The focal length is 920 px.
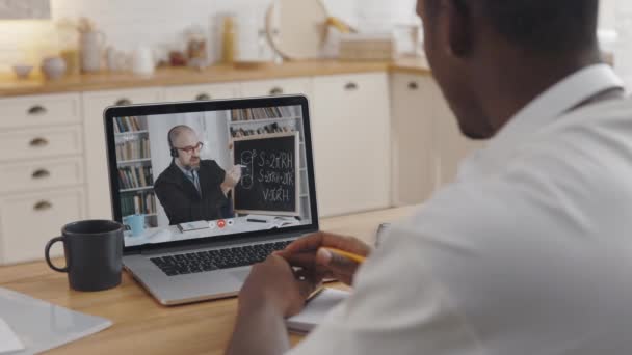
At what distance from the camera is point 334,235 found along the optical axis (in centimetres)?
137

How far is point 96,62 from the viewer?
166 inches

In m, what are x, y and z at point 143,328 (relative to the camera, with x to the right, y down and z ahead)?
(-0.24, 0.21, 1.28)

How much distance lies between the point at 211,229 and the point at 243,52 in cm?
303

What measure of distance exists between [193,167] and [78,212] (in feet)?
7.72

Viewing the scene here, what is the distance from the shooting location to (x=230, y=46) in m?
4.62

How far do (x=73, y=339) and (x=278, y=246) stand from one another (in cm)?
50

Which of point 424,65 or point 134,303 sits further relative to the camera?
point 424,65

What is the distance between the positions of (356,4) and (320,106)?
39.9 inches

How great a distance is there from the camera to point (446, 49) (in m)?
0.87

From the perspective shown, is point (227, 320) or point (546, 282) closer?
point (546, 282)

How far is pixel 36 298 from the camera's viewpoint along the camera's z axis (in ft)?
4.62

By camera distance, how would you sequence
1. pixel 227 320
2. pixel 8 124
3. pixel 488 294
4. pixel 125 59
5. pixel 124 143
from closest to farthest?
pixel 488 294 → pixel 227 320 → pixel 124 143 → pixel 8 124 → pixel 125 59

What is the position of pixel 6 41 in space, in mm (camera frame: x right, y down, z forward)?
(-1399, -618, 4172)

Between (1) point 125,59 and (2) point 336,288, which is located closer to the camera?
(2) point 336,288

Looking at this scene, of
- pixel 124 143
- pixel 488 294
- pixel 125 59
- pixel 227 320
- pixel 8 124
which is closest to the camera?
pixel 488 294

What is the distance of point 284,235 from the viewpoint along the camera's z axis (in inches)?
67.6

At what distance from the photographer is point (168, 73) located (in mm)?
4098

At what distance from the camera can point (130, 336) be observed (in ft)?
4.10

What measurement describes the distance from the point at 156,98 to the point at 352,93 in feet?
3.27

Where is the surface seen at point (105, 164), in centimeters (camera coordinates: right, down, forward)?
(-88, -5, 387)

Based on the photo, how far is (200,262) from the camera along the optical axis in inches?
61.5

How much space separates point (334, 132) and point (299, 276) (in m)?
3.10
